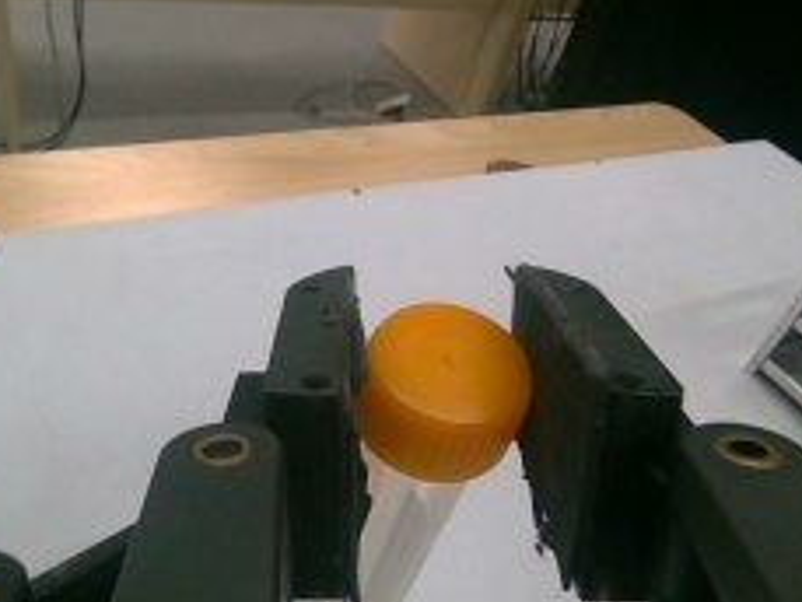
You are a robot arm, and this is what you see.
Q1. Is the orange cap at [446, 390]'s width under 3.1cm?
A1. Yes

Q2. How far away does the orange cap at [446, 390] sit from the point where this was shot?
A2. 9.7cm

